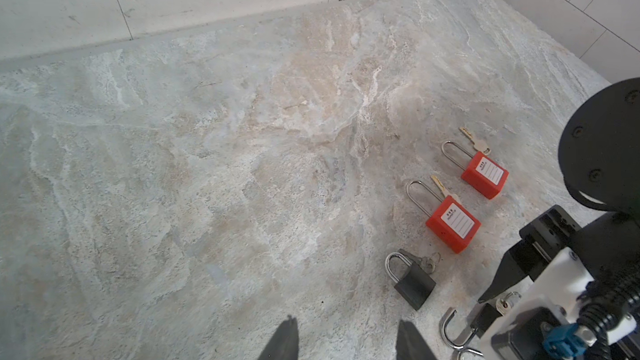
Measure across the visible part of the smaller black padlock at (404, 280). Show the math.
Actual size ≈ 3.2 cm
Edges: (396, 289), (419, 266)
Apparent size = √((419 − 396)² + (289 − 266)²) = 33 px
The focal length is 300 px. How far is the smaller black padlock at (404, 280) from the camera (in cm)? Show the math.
Depth = focal length × actual size / apparent size = 300 × 3.2 / 33 = 29.1 cm
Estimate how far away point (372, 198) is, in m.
0.34
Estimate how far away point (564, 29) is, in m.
0.70
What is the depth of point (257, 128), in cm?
36.2
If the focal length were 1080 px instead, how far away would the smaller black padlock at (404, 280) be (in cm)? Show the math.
Depth = focal length × actual size / apparent size = 1080 × 3.2 / 33 = 104.7 cm
